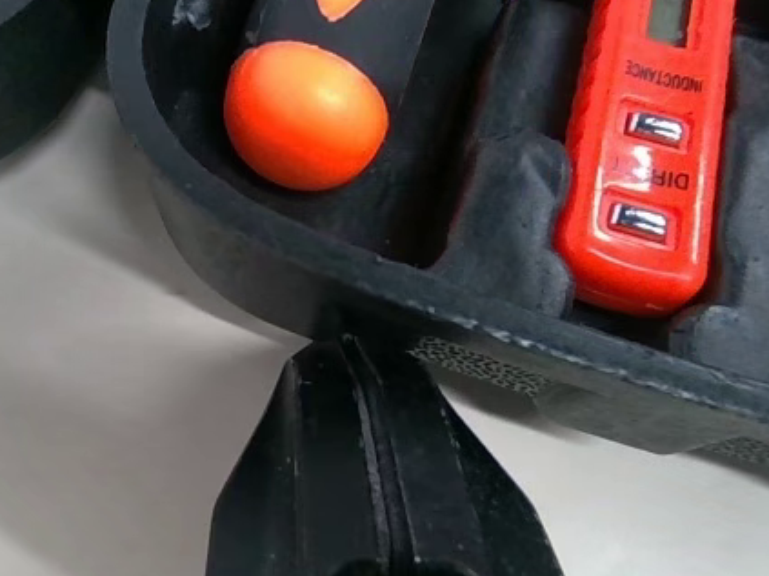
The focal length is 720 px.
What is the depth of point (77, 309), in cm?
10.5
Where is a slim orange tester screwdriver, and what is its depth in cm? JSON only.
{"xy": [635, 238], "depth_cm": 9.2}
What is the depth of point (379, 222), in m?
0.109
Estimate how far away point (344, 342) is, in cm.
8.7
